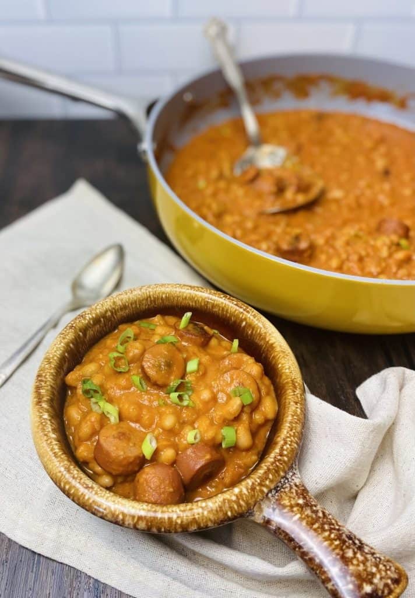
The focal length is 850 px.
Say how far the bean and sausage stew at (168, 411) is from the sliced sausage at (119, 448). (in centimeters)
3.5
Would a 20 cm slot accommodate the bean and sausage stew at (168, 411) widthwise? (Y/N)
Y
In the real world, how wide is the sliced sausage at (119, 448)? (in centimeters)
2.5
